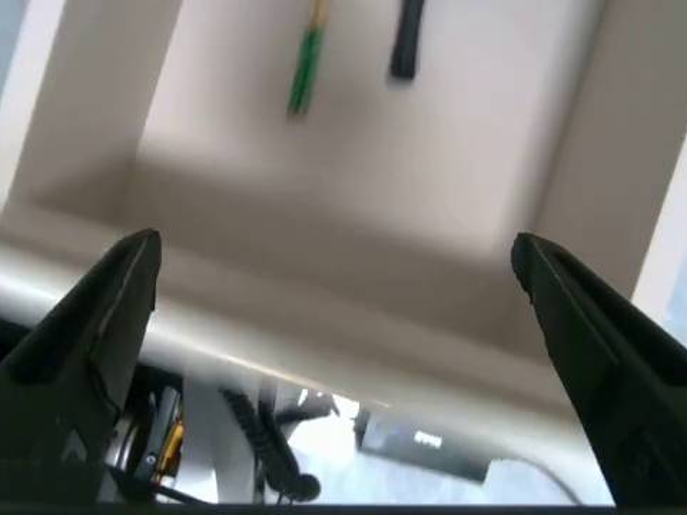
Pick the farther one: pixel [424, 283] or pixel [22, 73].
pixel [424, 283]
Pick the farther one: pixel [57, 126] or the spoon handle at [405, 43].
spoon handle at [405, 43]
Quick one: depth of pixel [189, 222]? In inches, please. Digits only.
15.4
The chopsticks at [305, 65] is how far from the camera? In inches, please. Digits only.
15.6
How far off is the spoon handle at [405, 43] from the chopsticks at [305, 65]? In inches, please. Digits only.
3.4
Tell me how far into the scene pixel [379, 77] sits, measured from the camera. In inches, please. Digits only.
16.0
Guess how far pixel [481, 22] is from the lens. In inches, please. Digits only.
16.0
